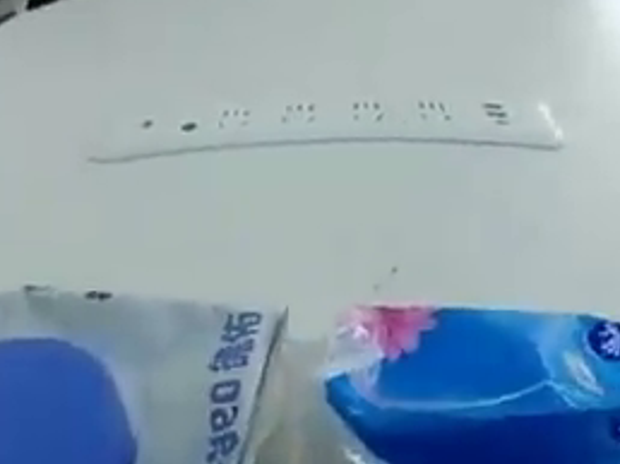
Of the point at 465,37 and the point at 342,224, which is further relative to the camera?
the point at 465,37

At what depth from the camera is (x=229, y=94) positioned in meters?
0.35

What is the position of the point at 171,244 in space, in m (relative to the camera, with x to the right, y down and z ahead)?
(-0.066, 0.005, 0.240)

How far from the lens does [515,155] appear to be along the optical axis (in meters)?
0.27

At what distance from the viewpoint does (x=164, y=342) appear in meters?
0.17

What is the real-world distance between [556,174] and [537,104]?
0.08 metres

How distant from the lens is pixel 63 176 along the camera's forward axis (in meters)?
0.30

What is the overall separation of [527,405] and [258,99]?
27.3 centimetres

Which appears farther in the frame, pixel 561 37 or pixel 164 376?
pixel 561 37

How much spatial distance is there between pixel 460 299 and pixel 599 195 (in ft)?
0.40

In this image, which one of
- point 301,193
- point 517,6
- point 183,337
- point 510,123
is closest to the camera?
point 183,337

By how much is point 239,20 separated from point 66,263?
34.2cm

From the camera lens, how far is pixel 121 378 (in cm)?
16.6

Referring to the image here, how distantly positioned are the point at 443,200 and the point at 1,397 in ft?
0.71

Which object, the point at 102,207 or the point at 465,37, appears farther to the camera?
the point at 465,37

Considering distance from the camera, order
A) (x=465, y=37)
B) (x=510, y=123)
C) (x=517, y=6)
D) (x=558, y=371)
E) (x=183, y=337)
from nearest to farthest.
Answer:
(x=558, y=371)
(x=183, y=337)
(x=510, y=123)
(x=465, y=37)
(x=517, y=6)

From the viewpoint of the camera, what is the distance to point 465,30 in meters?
0.42

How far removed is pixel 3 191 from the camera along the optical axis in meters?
0.31

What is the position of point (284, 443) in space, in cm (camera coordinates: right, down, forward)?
(-0.7, 7.0, 16.0)

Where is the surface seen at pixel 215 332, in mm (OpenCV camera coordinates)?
(-33, 36, 174)

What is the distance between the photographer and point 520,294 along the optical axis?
0.20m

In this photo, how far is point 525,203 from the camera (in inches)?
9.59
